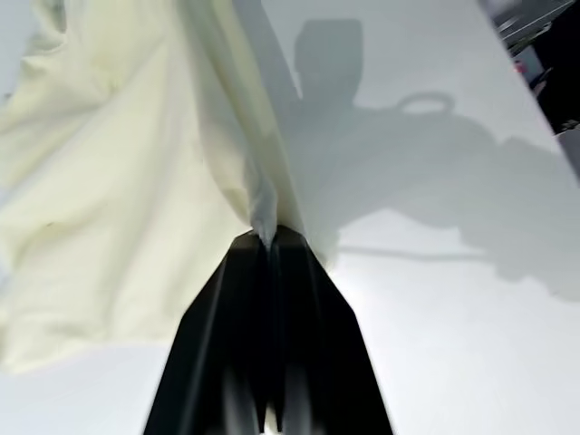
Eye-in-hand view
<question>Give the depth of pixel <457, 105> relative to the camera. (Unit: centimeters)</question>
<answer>17.1 cm</answer>
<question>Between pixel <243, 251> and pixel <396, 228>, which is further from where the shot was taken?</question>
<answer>pixel <396, 228></answer>
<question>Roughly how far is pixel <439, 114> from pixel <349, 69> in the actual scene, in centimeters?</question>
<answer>6.5 cm</answer>
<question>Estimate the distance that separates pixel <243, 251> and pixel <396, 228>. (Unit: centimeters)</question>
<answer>13.8 cm</answer>
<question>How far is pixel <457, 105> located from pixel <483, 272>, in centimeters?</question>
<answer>10.6 cm</answer>
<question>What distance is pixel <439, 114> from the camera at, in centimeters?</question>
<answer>17.4 cm</answer>
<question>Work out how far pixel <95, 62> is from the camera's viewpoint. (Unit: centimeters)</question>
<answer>17.0 cm</answer>
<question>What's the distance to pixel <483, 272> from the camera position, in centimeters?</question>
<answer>17.4 cm</answer>
